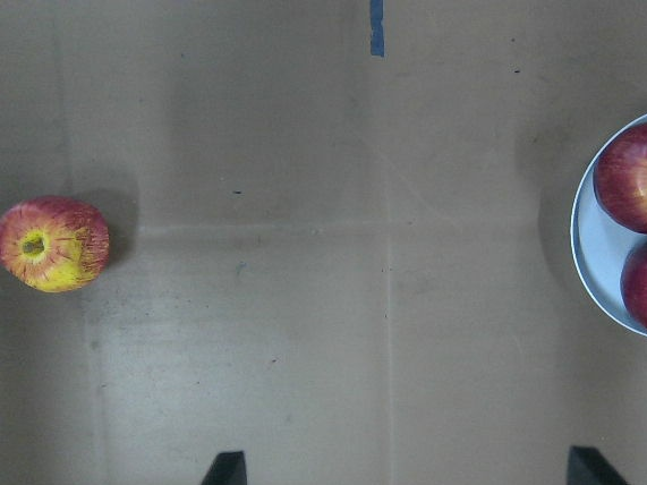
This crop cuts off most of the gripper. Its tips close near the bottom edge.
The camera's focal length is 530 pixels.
sideways and up-down gripper shift to the apple at pixel [53, 237] - Left: 22.7 cm, up: 5.9 cm.
forward reach from the fingertips to the apple at pixel [53, 237] - 20.9 cm.
